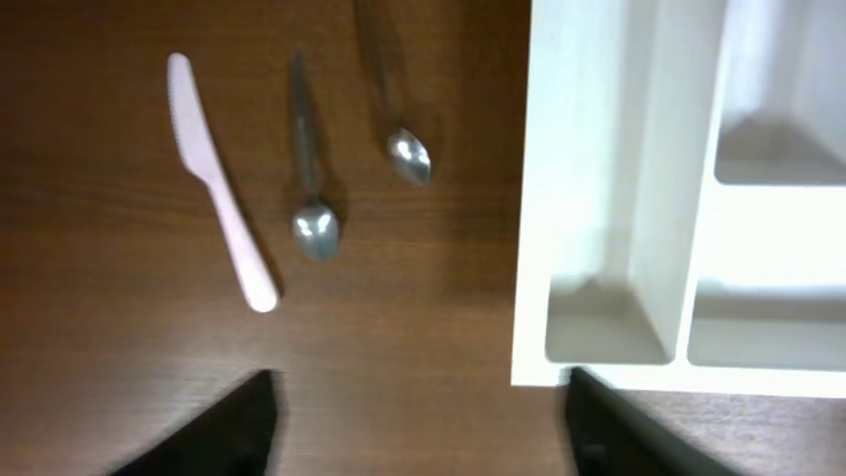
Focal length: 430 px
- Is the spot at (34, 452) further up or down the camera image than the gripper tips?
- Down
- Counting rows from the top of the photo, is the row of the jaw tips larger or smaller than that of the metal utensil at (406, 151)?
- Larger
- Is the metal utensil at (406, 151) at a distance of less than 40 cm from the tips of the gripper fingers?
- Yes
